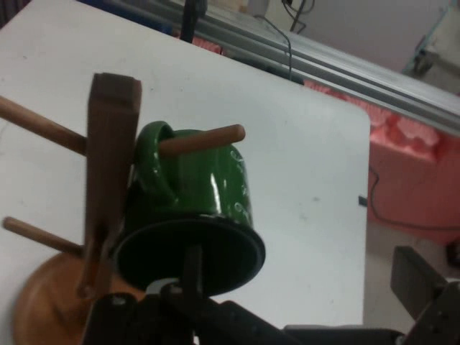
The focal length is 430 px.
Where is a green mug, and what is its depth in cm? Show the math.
Location: (187, 200)
Edges: (127, 200), (251, 224)
Apparent size = sqrt((251 - 127)**2 + (224 - 200)**2) = 126 px
Physical size ~ 7.2 cm
Distance = focal length * physical size / apparent size = 430 * 7.2 / 126 = 24.6 cm
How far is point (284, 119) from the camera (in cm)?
69.3
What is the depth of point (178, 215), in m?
0.23
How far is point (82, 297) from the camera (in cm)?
22.8
